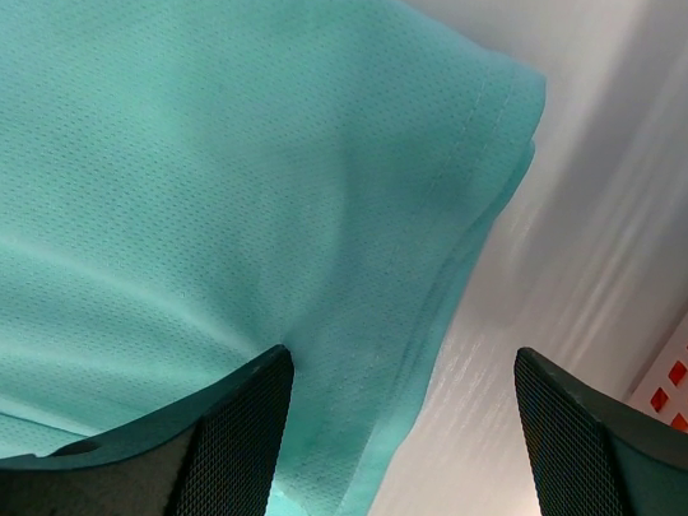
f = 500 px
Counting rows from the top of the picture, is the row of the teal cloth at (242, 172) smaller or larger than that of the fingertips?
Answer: The row number is smaller for the teal cloth at (242, 172).
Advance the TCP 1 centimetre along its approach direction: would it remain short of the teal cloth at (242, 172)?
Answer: Yes
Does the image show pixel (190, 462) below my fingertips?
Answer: Yes.
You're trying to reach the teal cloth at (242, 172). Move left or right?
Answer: That's left.
